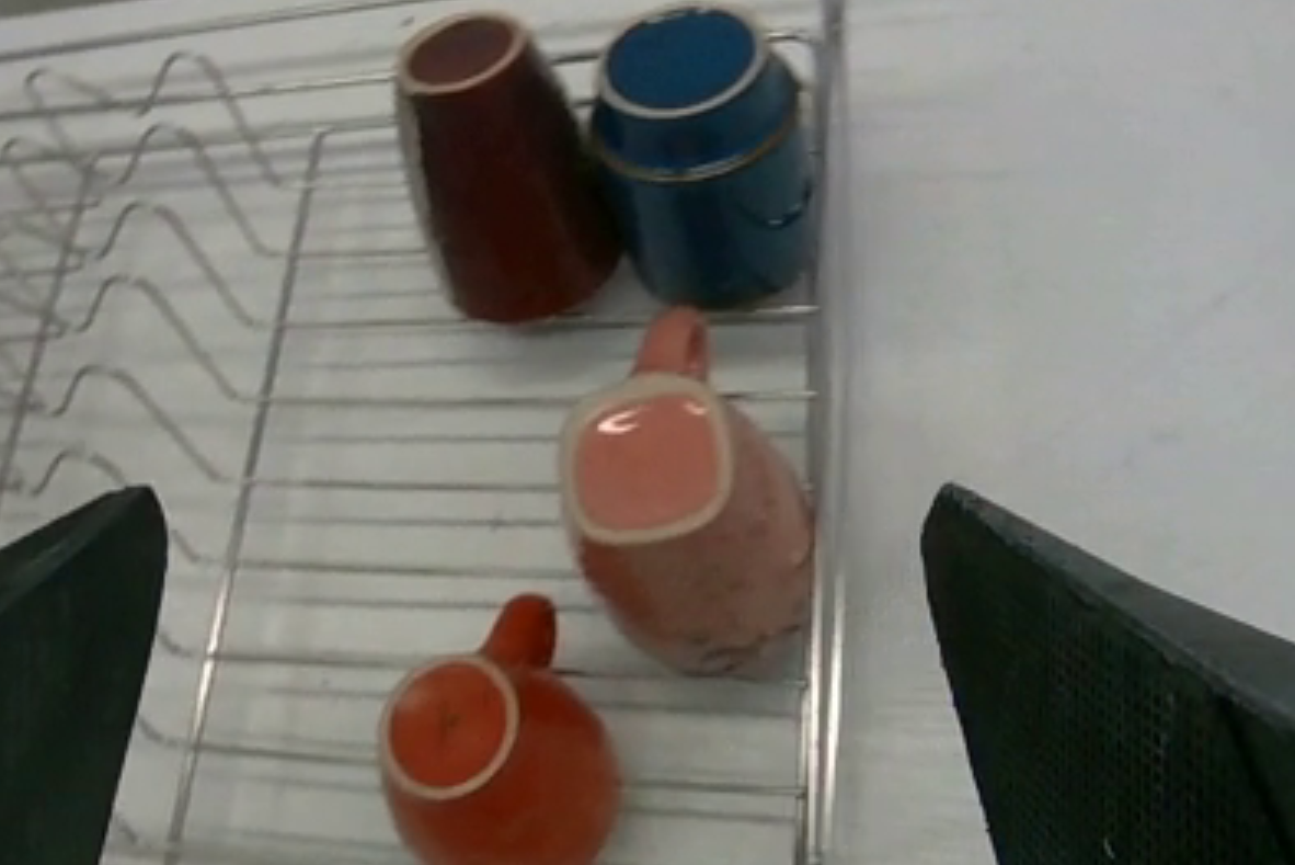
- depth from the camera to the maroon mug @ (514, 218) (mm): 402
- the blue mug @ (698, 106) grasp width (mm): 59
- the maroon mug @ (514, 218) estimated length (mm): 98
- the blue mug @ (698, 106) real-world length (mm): 93
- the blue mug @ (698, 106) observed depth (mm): 356
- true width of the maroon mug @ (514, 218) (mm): 54
